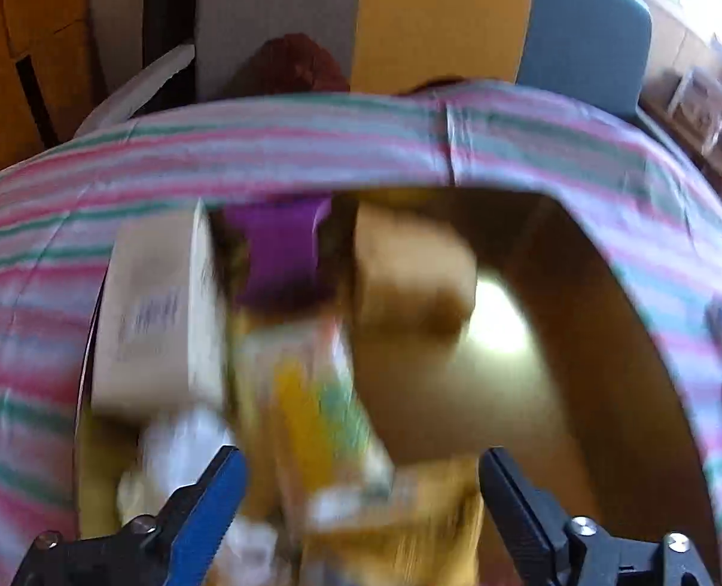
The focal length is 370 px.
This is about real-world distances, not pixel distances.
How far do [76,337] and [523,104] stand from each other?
0.512m

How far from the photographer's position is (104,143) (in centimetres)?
34.3

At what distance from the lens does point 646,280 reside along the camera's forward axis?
0.898 ft

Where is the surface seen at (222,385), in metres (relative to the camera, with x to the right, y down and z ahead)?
(-0.065, 0.042, 0.161)

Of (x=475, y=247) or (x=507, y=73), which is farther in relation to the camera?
(x=507, y=73)

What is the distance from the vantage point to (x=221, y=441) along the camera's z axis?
0.468 ft

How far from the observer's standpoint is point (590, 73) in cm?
68.5

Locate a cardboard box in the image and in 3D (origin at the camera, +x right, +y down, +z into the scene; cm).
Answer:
[154,314], at (-8.8, 0.7, 13.9)

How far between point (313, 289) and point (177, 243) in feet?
0.249

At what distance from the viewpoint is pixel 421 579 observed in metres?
0.090

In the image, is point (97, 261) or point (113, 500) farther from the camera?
point (97, 261)

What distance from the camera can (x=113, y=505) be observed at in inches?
4.43

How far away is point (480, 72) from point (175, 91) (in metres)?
0.754

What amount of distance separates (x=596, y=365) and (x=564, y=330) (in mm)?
33

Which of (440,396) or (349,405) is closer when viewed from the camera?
(349,405)

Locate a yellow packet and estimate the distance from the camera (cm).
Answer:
(400,541), 9.7 cm

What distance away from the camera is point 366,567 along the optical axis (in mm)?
95

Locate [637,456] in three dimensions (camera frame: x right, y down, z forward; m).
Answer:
(0.165, 0.089, 0.156)

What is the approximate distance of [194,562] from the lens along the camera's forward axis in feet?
0.205
